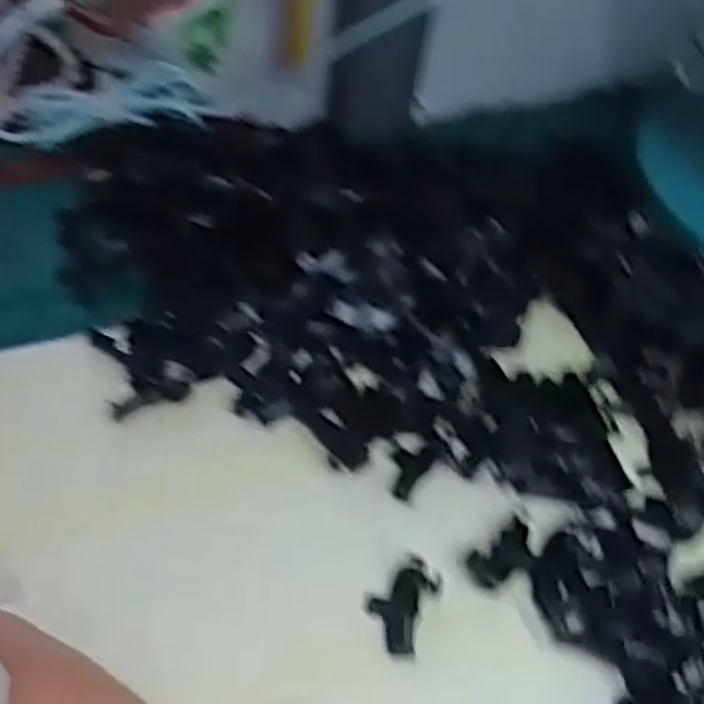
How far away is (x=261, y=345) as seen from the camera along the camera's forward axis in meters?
0.442

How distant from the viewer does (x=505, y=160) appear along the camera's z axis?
1.784ft

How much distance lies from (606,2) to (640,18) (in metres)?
0.026

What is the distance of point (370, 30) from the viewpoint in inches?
19.46

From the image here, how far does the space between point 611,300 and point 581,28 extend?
8.44 inches

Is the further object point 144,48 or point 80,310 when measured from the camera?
point 144,48

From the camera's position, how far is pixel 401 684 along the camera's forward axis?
0.339 meters

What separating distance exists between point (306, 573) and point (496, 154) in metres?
0.302

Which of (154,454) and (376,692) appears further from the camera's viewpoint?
(154,454)

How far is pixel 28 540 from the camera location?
361 mm

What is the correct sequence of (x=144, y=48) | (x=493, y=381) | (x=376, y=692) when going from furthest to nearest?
(x=144, y=48) → (x=493, y=381) → (x=376, y=692)

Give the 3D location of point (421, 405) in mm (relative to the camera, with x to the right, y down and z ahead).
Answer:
(34, 26, 427)

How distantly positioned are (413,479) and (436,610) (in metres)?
0.066

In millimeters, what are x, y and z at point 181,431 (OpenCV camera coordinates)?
(-80, 38, 406)

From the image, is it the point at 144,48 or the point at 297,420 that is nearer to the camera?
the point at 297,420

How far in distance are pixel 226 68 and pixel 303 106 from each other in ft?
0.170

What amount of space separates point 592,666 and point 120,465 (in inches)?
8.72

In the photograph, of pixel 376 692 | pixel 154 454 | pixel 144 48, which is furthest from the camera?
pixel 144 48

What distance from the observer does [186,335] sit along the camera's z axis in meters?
0.442

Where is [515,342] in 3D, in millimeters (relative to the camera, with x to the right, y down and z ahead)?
(85, -5, 457)

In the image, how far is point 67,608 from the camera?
342 mm

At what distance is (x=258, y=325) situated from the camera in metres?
0.450

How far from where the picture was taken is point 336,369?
43.0cm
